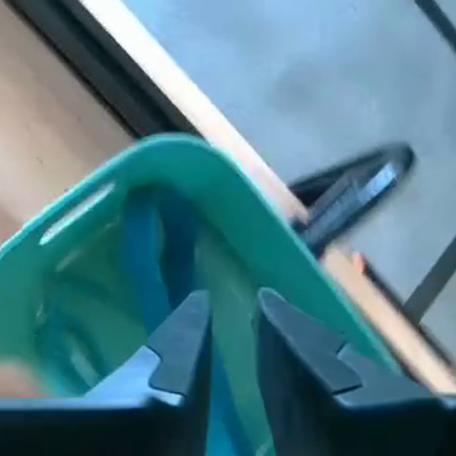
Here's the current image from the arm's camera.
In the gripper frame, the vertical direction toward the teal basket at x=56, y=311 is down.
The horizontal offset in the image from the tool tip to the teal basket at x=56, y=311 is 2.8 inches to the left.
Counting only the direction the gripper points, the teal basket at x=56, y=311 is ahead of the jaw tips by 2.6 inches.
